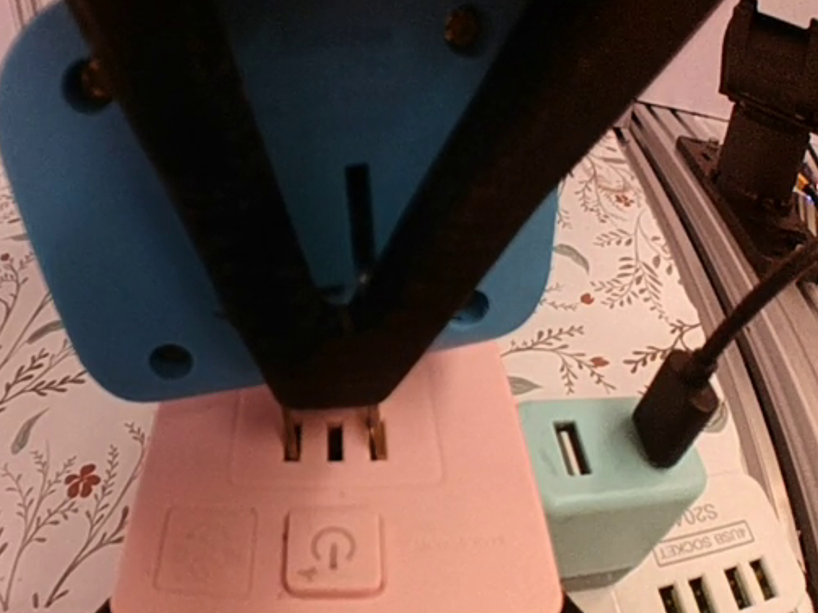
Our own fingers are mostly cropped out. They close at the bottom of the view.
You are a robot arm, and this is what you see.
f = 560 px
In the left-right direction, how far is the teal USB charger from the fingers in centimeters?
right: 4.6

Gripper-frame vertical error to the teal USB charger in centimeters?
up: 2.1

